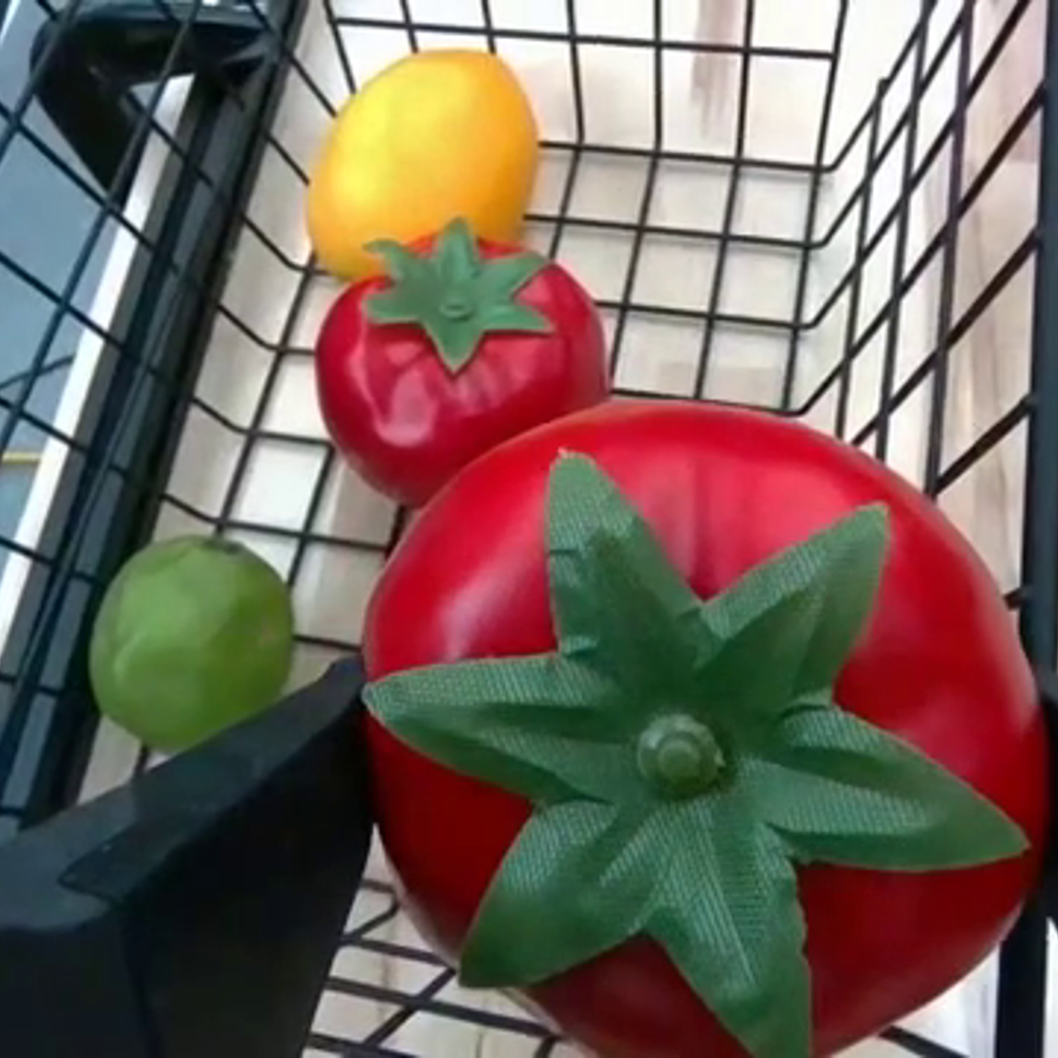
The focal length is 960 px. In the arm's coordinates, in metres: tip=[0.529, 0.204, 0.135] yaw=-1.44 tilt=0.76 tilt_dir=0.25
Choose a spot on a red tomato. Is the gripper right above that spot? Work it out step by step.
Red tomato: at (700, 721)
Going straight down, the gripper lands at: (693, 703)
Gap right in the image ≈ 0.001 m
Gap up in the image ≈ -0.008 m
Image right, in the arm's axes = (cos(yaw), sin(yaw)) = (cos(-1.44), sin(-1.44)) = (0.130, -0.991)
Image up, in the arm's axes = (-sin(yaw), cos(yaw)) = (0.991, 0.130)
Move = gap right × image right + gap up × image up = 0.001 × (0.130, -0.991) + (-0.008) × (0.991, 0.130) = (-0.008, -0.002) m
New position = tip + move = (0.529, 0.204) + (-0.008, -0.002) = (0.521, 0.202) m
Length of the move = √((-0.008)² + (-0.002)²) = 0.008 m
Lined up (within 0.02 m)? 0.008 < 0.02, so yes
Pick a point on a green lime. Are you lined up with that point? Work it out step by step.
Green lime: at (192, 636)
Going straight down, the gripper lands at: (693, 703)
Gap right in the image ≈ -0.116 m
Gap up in the image ≈ 0.039 m
Image right, in the arm's axes = (cos(yaw), sin(yaw)) = (cos(-1.44), sin(-1.44)) = (0.130, -0.991)
Image up, in the arm's axes = (-sin(yaw), cos(yaw)) = (0.991, 0.130)
Move = gap right × image right + gap up × image up = -0.116 × (0.130, -0.991) + 0.039 × (0.991, 0.130) = (0.024, 0.120) m
New position = tip + move = (0.529, 0.204) + (0.024, 0.120) = (0.553, 0.324) m
Length of the move = √(0.024² + 0.120²) = 0.122 m
Lined up (within 0.02 m)? 0.122 ≥ 0.02, so no
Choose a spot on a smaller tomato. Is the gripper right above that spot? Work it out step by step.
Smaller tomato: at (454, 354)
Going straight down, the gripper lands at: (693, 703)
Gap right in the image ≈ -0.050 m
Gap up in the image ≈ 0.092 m
Image right, in the arm's axes = (cos(yaw), sin(yaw)) = (cos(-1.44), sin(-1.44)) = (0.130, -0.991)
Image up, in the arm's axes = (-sin(yaw), cos(yaw)) = (0.991, 0.130)
Move = gap right × image right + gap up × image up = -0.050 × (0.130, -0.991) + 0.092 × (0.991, 0.130) = (0.085, 0.062) m
New position = tip + move = (0.529, 0.204) + (0.085, 0.062) = (0.614, 0.266) m
Length of the move = √(0.085² + 0.062²) = 0.105 m
Lined up (within 0.02 m)? 0.105 ≥ 0.02, so no
